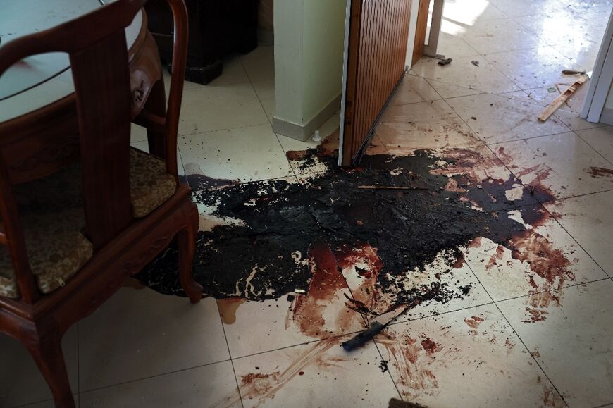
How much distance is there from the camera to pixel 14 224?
111 cm

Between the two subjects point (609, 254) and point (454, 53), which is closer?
point (609, 254)

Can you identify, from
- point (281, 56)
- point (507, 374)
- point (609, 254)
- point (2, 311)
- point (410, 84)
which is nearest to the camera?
point (2, 311)

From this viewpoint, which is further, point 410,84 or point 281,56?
point 410,84

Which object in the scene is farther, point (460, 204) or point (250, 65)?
point (250, 65)

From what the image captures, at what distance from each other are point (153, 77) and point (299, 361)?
0.94m

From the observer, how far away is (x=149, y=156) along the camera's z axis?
1594mm

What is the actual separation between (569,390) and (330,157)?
4.65 ft

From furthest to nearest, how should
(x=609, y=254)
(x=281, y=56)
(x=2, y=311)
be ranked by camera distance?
(x=281, y=56) → (x=609, y=254) → (x=2, y=311)

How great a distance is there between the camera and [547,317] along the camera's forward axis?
1.86 metres

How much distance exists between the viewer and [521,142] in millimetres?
2734

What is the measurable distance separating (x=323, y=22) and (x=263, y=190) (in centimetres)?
85

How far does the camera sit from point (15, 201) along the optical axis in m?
1.08

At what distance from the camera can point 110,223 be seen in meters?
1.38

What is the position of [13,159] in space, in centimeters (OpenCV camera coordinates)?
(-61, -9, 114)

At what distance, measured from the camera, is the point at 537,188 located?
7.97 feet

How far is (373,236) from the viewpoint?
2168 mm

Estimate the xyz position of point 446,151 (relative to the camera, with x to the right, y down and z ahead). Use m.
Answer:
(0.68, -0.25, 2.66)

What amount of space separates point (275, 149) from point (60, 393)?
5.12ft

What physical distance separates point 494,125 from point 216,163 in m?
1.45

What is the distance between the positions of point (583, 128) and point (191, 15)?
2.16 metres

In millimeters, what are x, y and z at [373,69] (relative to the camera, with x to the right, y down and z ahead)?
(304, -607, 2482)

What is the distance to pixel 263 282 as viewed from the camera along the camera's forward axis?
77.3 inches
